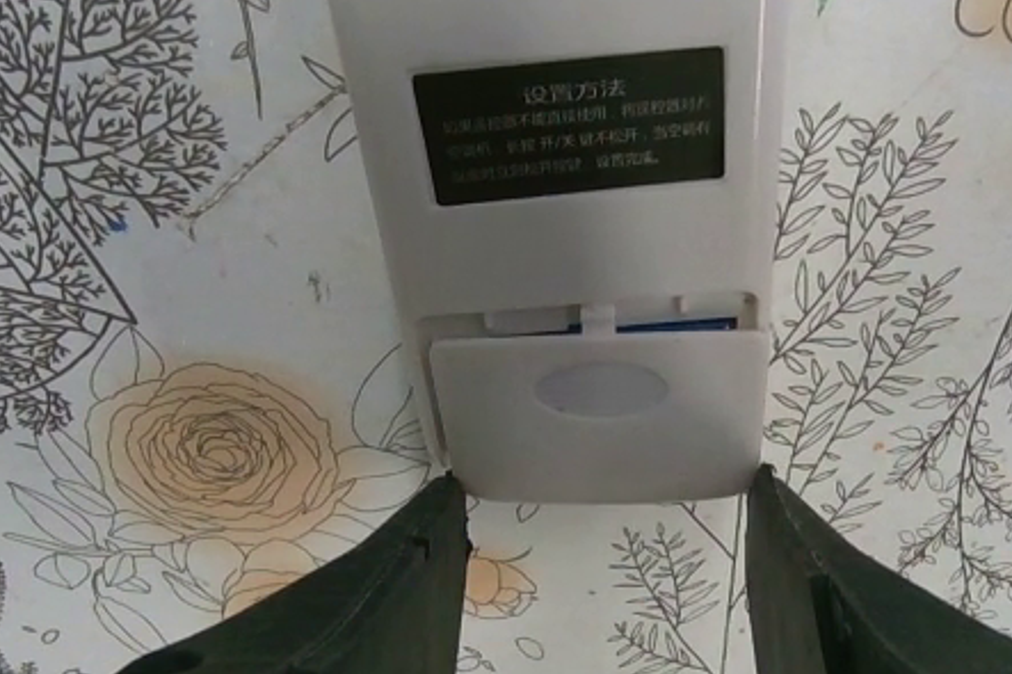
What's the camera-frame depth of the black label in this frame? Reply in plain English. The distance from the camera to the black label comes out to 11 centimeters.
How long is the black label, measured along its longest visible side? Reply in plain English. The actual length of the black label is close to 4 centimeters.
